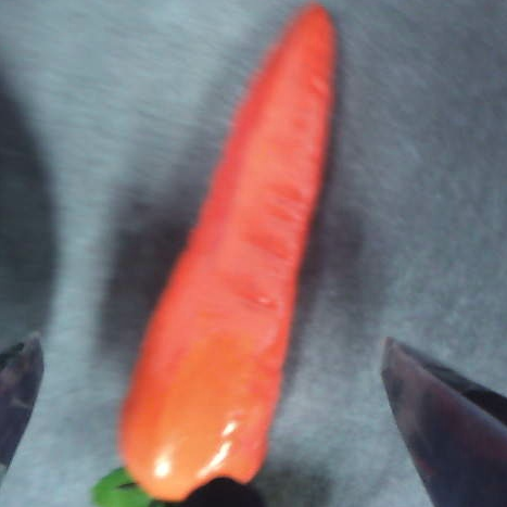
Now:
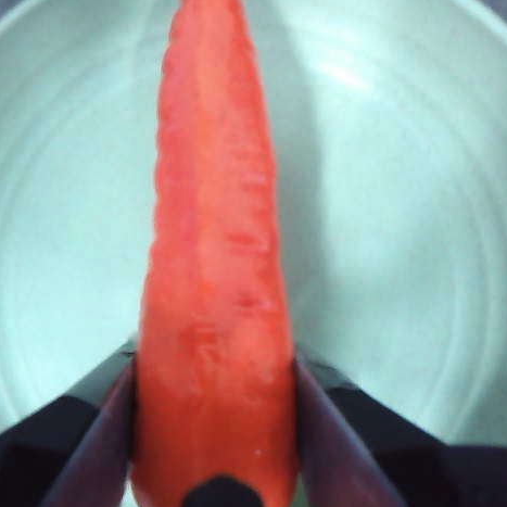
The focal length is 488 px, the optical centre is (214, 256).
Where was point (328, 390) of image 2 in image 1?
on the gripper
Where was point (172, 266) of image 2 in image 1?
moved
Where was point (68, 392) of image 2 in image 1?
on the gripper
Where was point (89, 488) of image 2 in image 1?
on the gripper
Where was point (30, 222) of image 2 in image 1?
out of view
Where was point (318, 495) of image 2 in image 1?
on the gripper
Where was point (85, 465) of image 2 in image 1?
on the gripper
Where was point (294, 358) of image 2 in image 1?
on the gripper
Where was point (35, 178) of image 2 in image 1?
out of view
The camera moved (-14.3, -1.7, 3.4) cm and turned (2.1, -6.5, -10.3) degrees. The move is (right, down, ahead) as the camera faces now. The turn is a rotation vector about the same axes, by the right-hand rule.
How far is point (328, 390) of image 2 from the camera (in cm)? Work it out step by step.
In image 1: it moves with the camera, so can't triangulate
Depth ≈ 10.1 cm
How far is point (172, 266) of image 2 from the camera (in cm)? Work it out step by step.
In image 1: it moved, so can't triangulate
Depth ≈ 10.9 cm
